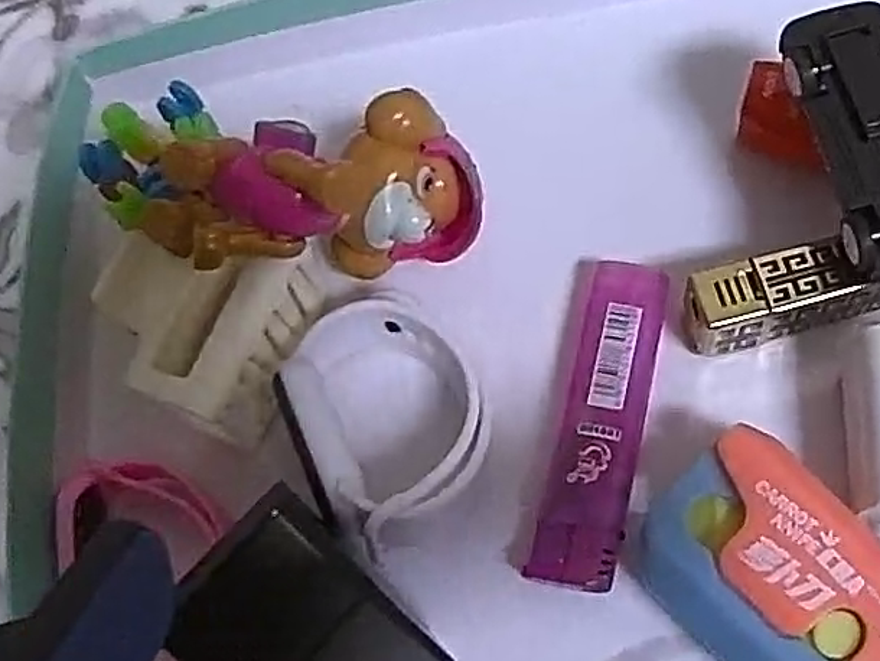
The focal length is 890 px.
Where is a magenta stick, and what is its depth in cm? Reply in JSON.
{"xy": [595, 423], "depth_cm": 20.0}
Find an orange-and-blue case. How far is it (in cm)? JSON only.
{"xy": [778, 579], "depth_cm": 17.1}
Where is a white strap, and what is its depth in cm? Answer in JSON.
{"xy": [388, 407], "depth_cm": 21.7}
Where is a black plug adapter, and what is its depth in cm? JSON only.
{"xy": [306, 638], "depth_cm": 15.8}
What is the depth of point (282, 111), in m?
0.263
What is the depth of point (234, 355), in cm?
19.5
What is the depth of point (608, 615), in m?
0.191
